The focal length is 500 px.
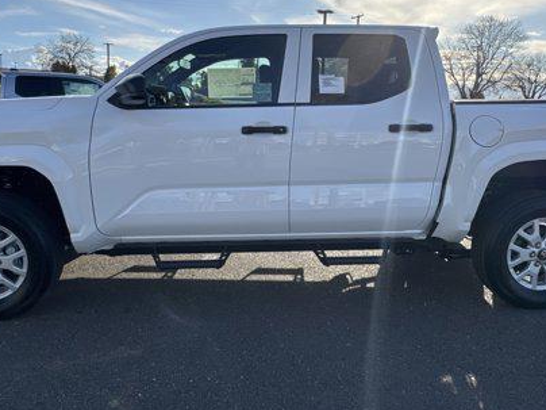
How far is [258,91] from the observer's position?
3.47 metres

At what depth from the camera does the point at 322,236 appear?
361 centimetres

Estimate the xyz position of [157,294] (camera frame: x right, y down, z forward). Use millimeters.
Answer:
(-918, 701, 4060)

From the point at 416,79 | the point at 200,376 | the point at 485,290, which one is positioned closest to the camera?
the point at 200,376

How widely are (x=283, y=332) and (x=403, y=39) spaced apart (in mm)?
2233

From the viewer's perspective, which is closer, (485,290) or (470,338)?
(470,338)

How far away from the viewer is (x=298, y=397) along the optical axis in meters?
2.72

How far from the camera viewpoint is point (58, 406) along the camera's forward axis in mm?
2668

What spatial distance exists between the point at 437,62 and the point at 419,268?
1.93m

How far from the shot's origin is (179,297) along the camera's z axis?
13.1 feet

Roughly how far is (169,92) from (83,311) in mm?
1728

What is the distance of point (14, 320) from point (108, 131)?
1.51 meters

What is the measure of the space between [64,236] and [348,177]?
6.90 ft

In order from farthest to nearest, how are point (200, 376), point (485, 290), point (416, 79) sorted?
point (485, 290) → point (416, 79) → point (200, 376)

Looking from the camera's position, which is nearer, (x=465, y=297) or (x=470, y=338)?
(x=470, y=338)

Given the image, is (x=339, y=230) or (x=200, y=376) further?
(x=339, y=230)

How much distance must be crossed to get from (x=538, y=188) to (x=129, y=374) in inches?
128

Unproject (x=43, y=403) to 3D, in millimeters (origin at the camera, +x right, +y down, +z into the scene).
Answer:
(-1180, 1017, 2687)

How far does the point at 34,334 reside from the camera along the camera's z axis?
3418 mm

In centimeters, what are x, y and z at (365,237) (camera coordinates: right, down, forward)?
(67, 23, 364)

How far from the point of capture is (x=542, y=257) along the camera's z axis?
3635mm

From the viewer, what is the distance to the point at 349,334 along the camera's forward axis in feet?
11.1

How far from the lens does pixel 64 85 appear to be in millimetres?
9401
